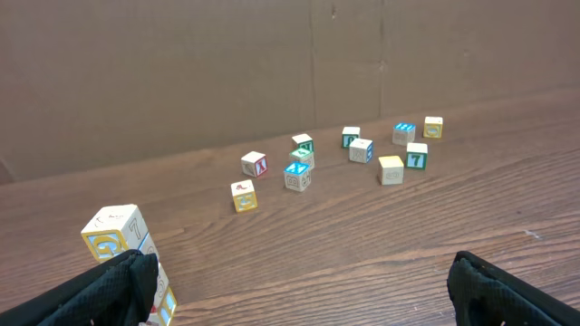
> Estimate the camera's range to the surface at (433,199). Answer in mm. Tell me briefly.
394 mm or so.
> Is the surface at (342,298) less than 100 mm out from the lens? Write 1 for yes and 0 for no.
0
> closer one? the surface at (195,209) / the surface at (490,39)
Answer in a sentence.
The surface at (195,209) sits closer.
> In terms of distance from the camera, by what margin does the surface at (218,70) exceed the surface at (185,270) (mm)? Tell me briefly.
219 mm more distance.
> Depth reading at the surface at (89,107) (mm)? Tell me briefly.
About 537 mm from the camera.
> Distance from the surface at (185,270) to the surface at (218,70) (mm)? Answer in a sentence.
It's about 367 mm.
